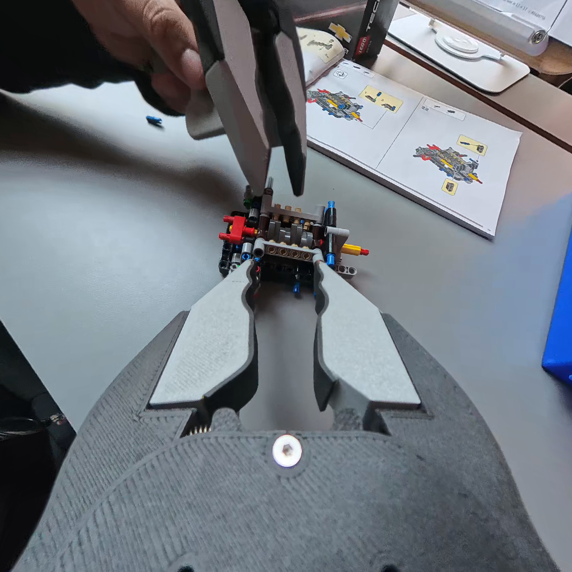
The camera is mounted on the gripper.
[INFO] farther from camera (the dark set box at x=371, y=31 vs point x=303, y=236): the dark set box at x=371, y=31
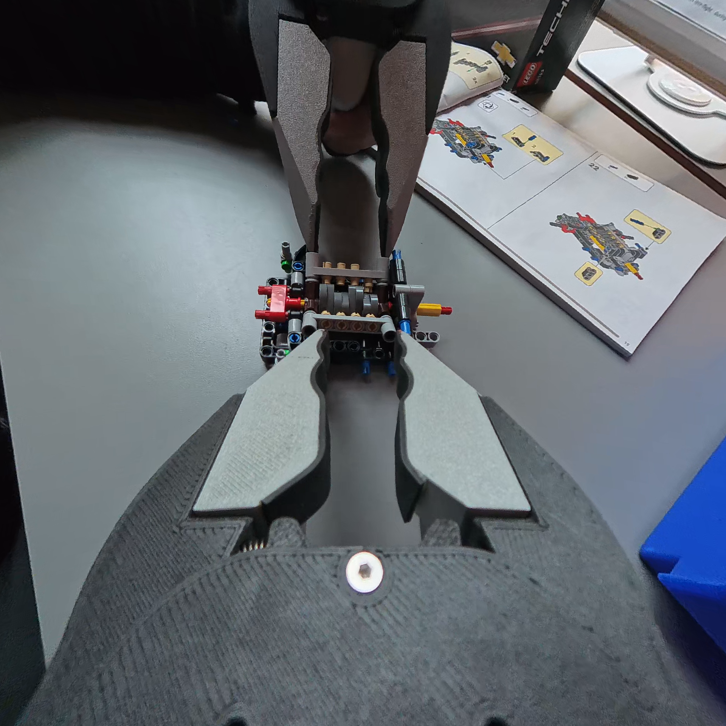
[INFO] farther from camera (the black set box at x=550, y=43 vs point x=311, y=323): the black set box at x=550, y=43
